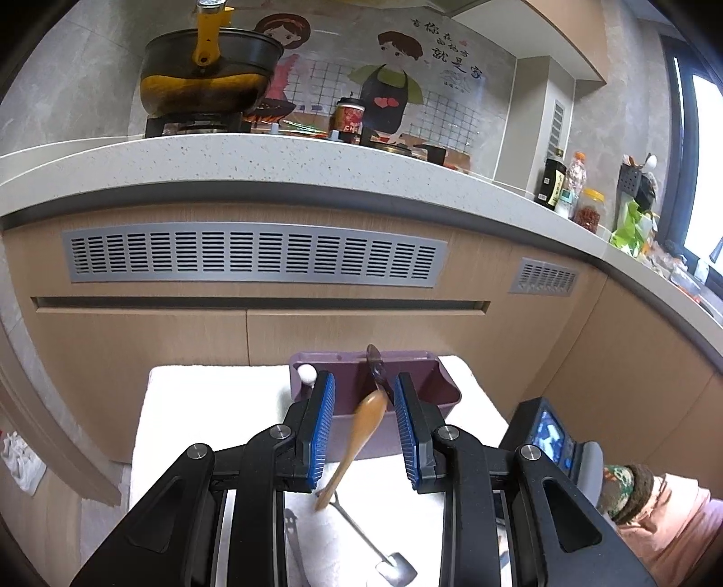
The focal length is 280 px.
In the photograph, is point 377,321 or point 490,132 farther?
point 490,132

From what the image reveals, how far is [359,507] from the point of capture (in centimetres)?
25.1

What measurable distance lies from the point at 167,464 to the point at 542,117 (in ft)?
4.38

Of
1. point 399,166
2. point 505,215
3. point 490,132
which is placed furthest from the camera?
point 490,132

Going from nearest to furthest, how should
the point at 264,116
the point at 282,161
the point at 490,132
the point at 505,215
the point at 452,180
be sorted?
the point at 282,161, the point at 452,180, the point at 505,215, the point at 264,116, the point at 490,132

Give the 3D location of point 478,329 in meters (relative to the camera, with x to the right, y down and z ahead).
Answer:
(0.241, 0.051, 0.540)

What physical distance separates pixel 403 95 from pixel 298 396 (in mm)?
938

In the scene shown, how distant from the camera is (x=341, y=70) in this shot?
63.2cm

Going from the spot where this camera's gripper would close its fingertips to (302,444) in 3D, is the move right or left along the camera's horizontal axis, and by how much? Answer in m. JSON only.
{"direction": "left", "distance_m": 0.018}

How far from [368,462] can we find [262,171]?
361mm

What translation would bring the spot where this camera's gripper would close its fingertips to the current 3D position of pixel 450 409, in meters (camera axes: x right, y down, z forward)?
(0.101, 0.084, 0.160)

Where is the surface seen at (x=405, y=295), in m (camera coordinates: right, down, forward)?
(0.068, -0.015, 0.435)

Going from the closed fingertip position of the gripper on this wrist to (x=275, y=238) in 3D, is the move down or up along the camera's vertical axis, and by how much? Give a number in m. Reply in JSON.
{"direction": "up", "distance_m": 0.118}

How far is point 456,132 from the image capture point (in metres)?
0.84

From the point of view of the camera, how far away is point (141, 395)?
376 mm

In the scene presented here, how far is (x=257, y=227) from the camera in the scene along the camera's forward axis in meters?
0.31

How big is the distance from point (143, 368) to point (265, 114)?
0.75m

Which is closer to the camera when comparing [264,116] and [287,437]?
[287,437]

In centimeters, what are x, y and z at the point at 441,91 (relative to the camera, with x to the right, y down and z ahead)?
(28.1, -75.8, 73.9)

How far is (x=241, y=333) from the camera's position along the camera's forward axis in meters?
0.38

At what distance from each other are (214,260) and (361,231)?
0.640 feet

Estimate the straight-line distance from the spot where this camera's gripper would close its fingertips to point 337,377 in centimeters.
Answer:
19.6

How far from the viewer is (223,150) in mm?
232

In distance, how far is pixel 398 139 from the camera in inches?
31.87

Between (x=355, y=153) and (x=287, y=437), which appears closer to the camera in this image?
(x=287, y=437)

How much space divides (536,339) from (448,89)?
0.89m

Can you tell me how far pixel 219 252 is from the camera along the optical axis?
1.022 ft
